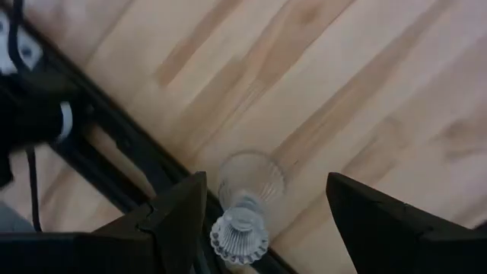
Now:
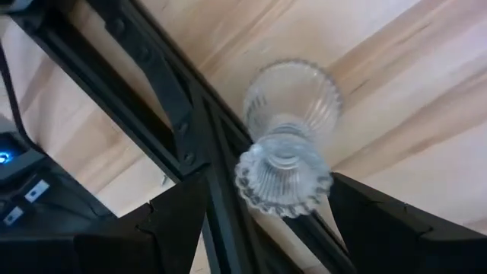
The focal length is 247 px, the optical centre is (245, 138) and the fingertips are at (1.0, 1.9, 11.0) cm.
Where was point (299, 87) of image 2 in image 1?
[253, 170]
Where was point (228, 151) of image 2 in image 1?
[207, 220]
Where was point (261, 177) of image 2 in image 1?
[228, 238]
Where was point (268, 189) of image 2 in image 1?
[233, 245]
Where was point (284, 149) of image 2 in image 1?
[241, 218]
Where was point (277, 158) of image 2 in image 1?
[239, 223]
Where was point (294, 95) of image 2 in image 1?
[251, 176]
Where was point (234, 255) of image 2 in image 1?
out of view
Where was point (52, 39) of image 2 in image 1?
[76, 155]
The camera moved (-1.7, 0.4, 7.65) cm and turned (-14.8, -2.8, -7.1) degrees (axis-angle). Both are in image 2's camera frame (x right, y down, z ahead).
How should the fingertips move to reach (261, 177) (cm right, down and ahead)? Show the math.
In image 1: (228, 238)
Lens distortion: small
With the camera's turn undone = (228, 238) rotated by (14.8, 2.8, 7.1) degrees = (233, 167)
Parallax in x = 233 - 261 = -28 px
Pixels from centre = 233 - 245 = -12 px
Depth = (focal length * move right - pixels from centre * move ahead) / parallax = (247 * (-1.7) - (-12) * 7.65) / (-28) = (-419.9 - (-91.8)) / (-28) = -328.1 / (-28) = 11.7 cm
Right of the camera = (x - centre x) * depth / focal length = (261 - 245) * 11.7 / 247 = 0.8 cm
Down from the camera = (y - centre y) * depth / focal length = (177 - 138) * 11.7 / 247 = 1.8 cm
Offset = (right, down, depth) - fingertips = (0.8, 1.8, 11.7) - (1.0, 1.9, 11.0) = (-0.2, -0.1, 0.7) cm
If I closed now, would that point be between the fingertips? maybe
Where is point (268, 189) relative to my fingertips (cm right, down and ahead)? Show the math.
In image 1: (233, 245)
Lens distortion: small
With the camera's turn undone = (233, 245) rotated by (14.8, 2.8, 7.1) degrees = (237, 174)
Parallax in x = 237 - 268 = -31 px
Pixels from centre = 237 - 245 = -8 px
Depth = (focal length * move right - pixels from centre * move ahead) / parallax = (247 * (-1.7) - (-8) * 7.65) / (-31) = (-419.9 - (-61.2)) / (-31) = -358.7 / (-31) = 11.6 cm
Right of the camera = (x - centre x) * depth / focal length = (268 - 245) * 11.6 / 247 = 1.1 cm
Down from the camera = (y - centre y) * depth / focal length = (189 - 138) * 11.6 / 247 = 2.4 cm
Offset = (right, down, depth) - fingertips = (1.1, 2.4, 11.6) - (1.0, 1.9, 11.0) = (0.1, 0.5, 0.6) cm
If I closed now, would that point be between the fingertips? yes
